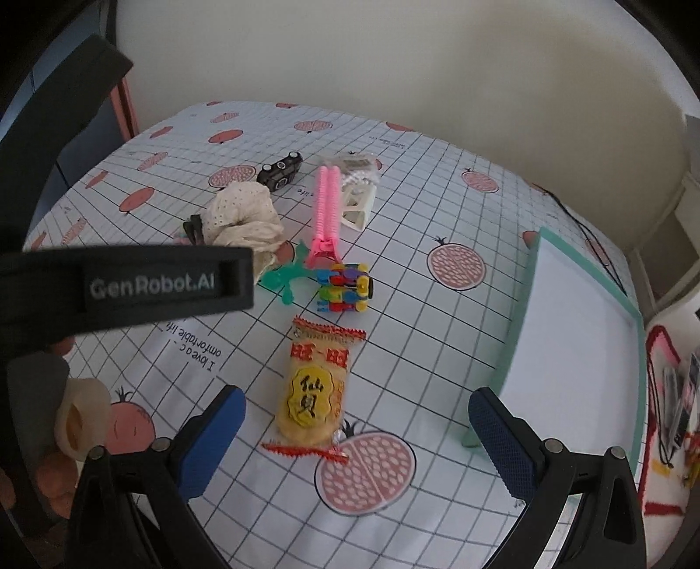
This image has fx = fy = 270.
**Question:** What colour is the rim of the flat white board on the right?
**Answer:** Its rim is a pale teal green.

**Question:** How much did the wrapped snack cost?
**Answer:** I can't tell its price from the photo.

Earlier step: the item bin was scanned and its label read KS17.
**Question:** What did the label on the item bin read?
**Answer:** It read KS17.

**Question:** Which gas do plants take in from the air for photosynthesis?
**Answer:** Plants take in carbon dioxide for photosynthesis.

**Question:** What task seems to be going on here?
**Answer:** A hand-held gripper seems to be about to pick up one of the small items on the table.

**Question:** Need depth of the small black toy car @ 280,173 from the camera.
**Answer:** 29.1 cm

